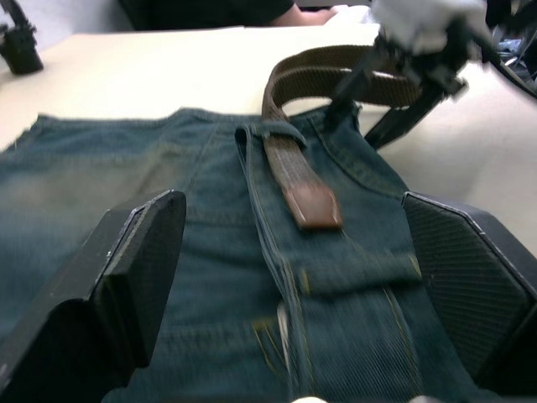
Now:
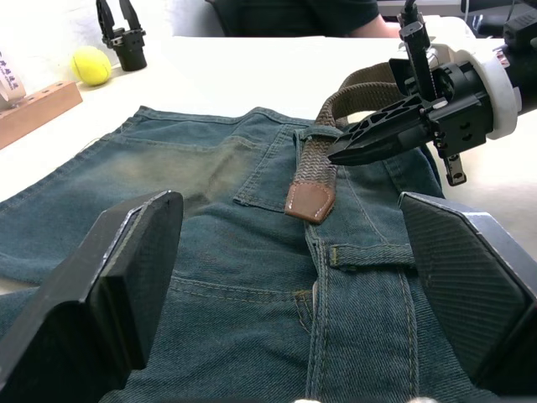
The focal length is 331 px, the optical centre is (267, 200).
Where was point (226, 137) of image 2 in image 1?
[150, 143]
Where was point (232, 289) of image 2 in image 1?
[177, 334]
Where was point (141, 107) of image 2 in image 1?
[40, 116]
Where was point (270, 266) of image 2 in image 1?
[221, 295]
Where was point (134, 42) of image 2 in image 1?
[22, 40]
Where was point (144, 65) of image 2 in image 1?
[40, 67]
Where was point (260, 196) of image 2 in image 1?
[198, 209]
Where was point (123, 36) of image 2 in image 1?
[6, 34]
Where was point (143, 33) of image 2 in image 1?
[33, 29]
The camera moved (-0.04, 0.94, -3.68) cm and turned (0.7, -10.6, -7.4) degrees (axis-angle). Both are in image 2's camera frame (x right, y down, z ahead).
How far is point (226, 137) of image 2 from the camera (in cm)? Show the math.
Match in image 1: (150, 143)
Lens distortion: small
Corrected for the turn = (150, 143) rotated by (-0.7, 10.6, 7.4) degrees = (223, 139)
Shift in x = 223 - 226 = -3 px, too small to triangulate
Depth by eye ≈ 38.5 cm
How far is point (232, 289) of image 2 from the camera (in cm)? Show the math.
Match in image 1: (177, 334)
Lens distortion: small
Corrected for the turn = (177, 334) rotated by (-0.7, 10.6, 7.4) degrees = (224, 325)
Shift in y = 325 - 289 = 36 px
Pixels from centre = 325 - 200 = 125 px
Depth = (focal length * move down - pixels from centre * move ahead) / shift = (331 * 0.94 - 125 * (-3.68)) / 36 = (311.14 - (-460)) / 36 = 771.14 / 36 = 21.4 cm
